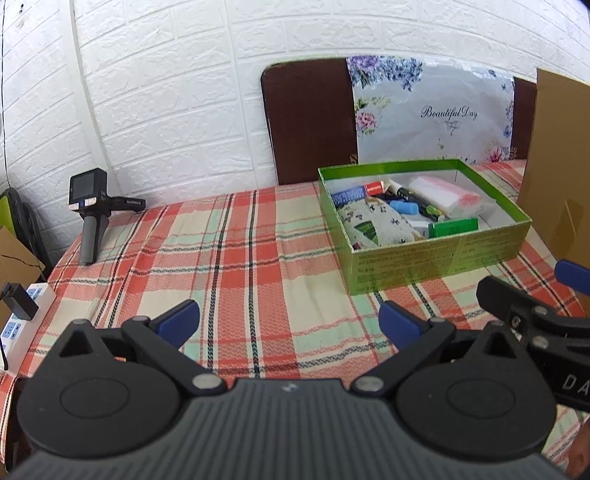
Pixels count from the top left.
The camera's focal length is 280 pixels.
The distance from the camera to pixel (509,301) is 0.100 meters.
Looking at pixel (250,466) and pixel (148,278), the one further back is pixel (148,278).
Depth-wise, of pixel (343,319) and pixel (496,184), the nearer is pixel (343,319).
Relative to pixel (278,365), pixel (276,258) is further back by 0.129 meters.
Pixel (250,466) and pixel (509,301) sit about 0.132 meters from each other.
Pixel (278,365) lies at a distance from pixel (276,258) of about 0.163 meters.
